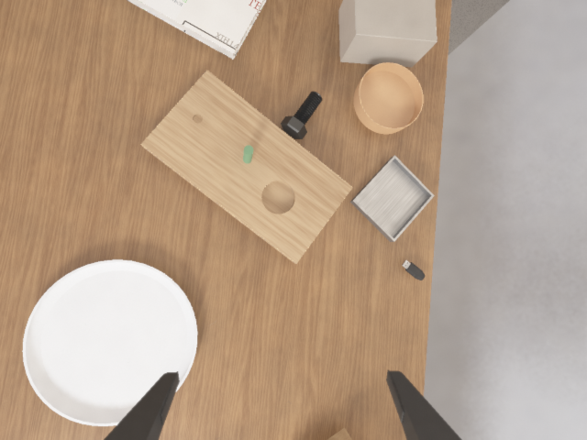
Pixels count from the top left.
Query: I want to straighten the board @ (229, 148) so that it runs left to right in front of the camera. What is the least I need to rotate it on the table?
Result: 37 deg
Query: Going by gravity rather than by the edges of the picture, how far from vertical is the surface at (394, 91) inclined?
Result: 90 deg
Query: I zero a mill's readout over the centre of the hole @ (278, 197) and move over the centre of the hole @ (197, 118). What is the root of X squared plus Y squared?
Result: 11 cm
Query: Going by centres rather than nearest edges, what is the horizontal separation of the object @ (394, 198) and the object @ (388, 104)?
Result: 11 cm
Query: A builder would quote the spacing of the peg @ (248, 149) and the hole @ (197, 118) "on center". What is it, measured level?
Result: 6 cm
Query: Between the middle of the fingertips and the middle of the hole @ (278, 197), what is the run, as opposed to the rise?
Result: 10 cm
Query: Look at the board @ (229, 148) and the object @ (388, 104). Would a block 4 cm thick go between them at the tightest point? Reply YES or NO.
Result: YES
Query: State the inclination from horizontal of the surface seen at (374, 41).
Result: 90 deg
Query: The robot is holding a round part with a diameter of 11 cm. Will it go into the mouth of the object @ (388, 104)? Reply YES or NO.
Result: NO
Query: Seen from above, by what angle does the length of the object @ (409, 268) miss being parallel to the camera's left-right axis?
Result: 38 deg
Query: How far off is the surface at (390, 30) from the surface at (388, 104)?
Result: 8 cm
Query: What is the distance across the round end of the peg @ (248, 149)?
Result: 1 cm
